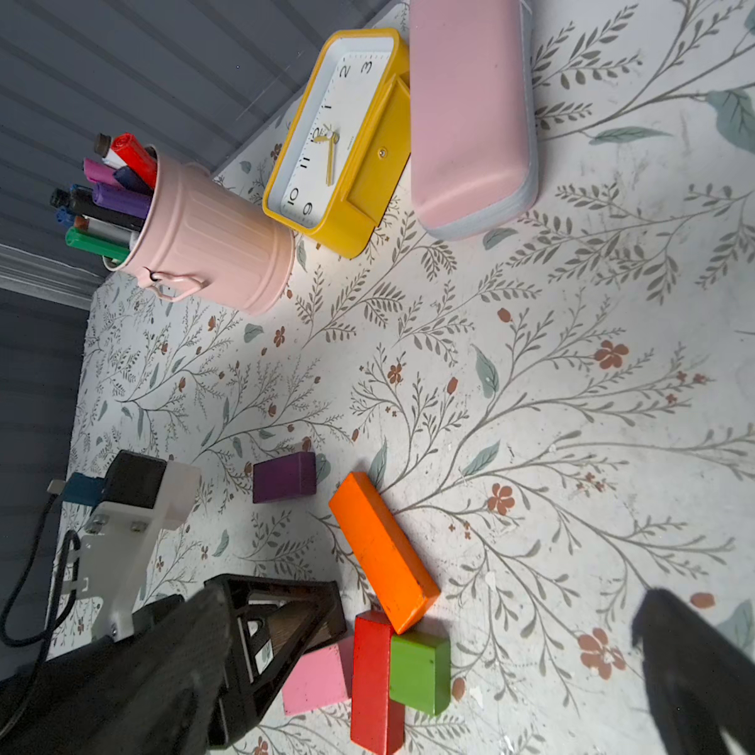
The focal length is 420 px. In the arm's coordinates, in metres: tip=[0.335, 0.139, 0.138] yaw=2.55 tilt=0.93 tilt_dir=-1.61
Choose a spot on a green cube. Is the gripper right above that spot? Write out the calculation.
Green cube: at (421, 672)
Where the gripper would land: (599, 556)
Error right in the image ≈ -0.093 m
Error up in the image ≈ -0.057 m
Image right, in the arm's axes = (cos(yaw), sin(yaw)) = (cos(2.55), sin(2.55)) = (-0.830, 0.558)
Image up, in the arm's axes = (-sin(yaw), cos(yaw)) = (-0.558, -0.830)
Move = error right × image right + error up × image up = -0.093 × (-0.830, 0.558) + (-0.057) × (-0.558, -0.830) = (0.109, -0.005) m
Target = tip + move = (0.335, 0.139) + (0.109, -0.005) = (0.444, 0.134) m
Length of the move = √(0.109² + (-0.005)²) = 0.109 m
Lined up (within 0.02 m)? 0.109 ≥ 0.02, so no
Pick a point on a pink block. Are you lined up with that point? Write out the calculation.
Pink block: at (320, 677)
Where the gripper would land: (599, 556)
Error right in the image ≈ -0.169 m
Error up in the image ≈ -0.074 m
Image right, in the arm's axes = (cos(yaw), sin(yaw)) = (cos(2.55), sin(2.55)) = (-0.830, 0.558)
Image up, in the arm's axes = (-sin(yaw), cos(yaw)) = (-0.558, -0.830)
Move = error right × image right + error up × image up = -0.169 × (-0.830, 0.558) + (-0.074) × (-0.558, -0.830) = (0.182, -0.033) m
Target = tip + move = (0.335, 0.139) + (0.182, -0.033) = (0.517, 0.106) m
Length of the move = √(0.182² + (-0.033)²) = 0.185 m
Lined up (within 0.02 m)? 0.185 ≥ 0.02, so no
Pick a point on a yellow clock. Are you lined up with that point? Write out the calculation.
Yellow clock: at (337, 171)
Where the gripper would land: (599, 556)
Error right in the image ≈ -0.155 m
Error up in the image ≈ 0.243 m
Image right, in the arm's axes = (cos(yaw), sin(yaw)) = (cos(2.55), sin(2.55)) = (-0.830, 0.558)
Image up, in the arm's axes = (-sin(yaw), cos(yaw)) = (-0.558, -0.830)
Move = error right × image right + error up × image up = -0.155 × (-0.830, 0.558) + 0.243 × (-0.558, -0.830) = (-0.007, -0.288) m
Target = tip + move = (0.335, 0.139) + (-0.007, -0.288) = (0.328, -0.149) m
Length of the move = √((-0.007)² + (-0.288)²) = 0.288 m
Lined up (within 0.02 m)? 0.288 ≥ 0.02, so no
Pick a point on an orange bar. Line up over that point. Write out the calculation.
Orange bar: at (404, 586)
Where the gripper would land: (599, 556)
Error right in the image ≈ -0.105 m
Error up in the image ≈ -0.020 m
Image right, in the arm's axes = (cos(yaw), sin(yaw)) = (cos(2.55), sin(2.55)) = (-0.830, 0.558)
Image up, in the arm's axes = (-sin(yaw), cos(yaw)) = (-0.558, -0.830)
Move = error right × image right + error up × image up = -0.105 × (-0.830, 0.558) + (-0.020) × (-0.558, -0.830) = (0.098, -0.042) m
Target = tip + move = (0.335, 0.139) + (0.098, -0.042) = (0.433, 0.097) m
Length of the move = √(0.098² + (-0.042)²) = 0.107 m
Lined up already (within 0.02 m)? 0.107 ≥ 0.02, so no
